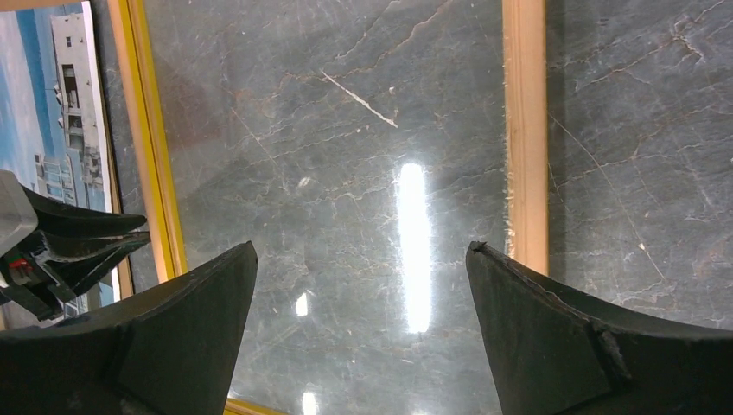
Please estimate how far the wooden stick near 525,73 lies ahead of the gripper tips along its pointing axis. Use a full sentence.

The forward offset of the wooden stick near 525,73 from the gripper's fingertips along the gripper's axis is 9.3cm.

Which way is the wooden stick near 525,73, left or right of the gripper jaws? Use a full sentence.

Relative to the end effector, the wooden stick near 525,73 falls on the right.

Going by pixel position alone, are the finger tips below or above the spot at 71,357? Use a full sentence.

The finger tips appear above the spot at 71,357 in the photo.

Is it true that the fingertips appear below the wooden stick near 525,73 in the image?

Yes.

